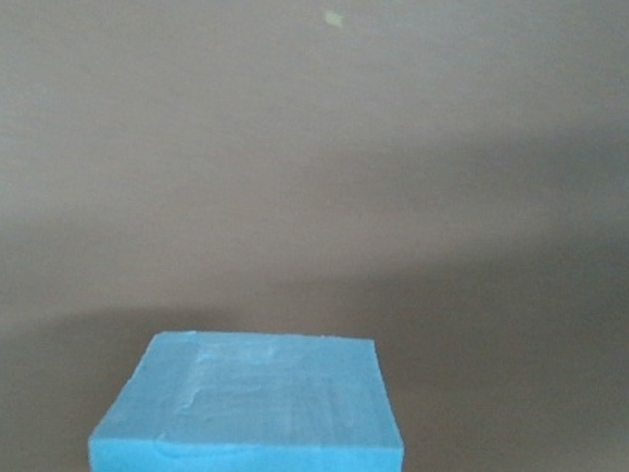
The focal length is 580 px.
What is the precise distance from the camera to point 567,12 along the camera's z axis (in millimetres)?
269

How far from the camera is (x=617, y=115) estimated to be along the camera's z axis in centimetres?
27.8

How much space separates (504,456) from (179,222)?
0.202 meters

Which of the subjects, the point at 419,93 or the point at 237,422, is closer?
the point at 237,422

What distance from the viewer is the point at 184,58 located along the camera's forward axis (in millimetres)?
241

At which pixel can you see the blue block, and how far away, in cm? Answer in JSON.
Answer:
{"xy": [246, 466], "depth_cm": 10.7}

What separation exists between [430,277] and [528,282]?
1.99 inches

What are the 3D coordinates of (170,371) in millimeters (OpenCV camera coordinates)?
(-35, 33, 136)

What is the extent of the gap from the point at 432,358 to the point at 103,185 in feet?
0.560

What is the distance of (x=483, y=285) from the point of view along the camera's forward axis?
0.278 meters

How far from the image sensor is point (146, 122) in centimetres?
24.2

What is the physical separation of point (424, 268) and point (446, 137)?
0.060 meters

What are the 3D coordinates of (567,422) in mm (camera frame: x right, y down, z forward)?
(131, 97, 297)

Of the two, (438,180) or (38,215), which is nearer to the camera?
(38,215)

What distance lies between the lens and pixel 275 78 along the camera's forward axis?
24.9cm

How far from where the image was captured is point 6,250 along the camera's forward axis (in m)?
0.239

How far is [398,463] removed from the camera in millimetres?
111

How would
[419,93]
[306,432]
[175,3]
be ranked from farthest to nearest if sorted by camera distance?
[419,93], [175,3], [306,432]
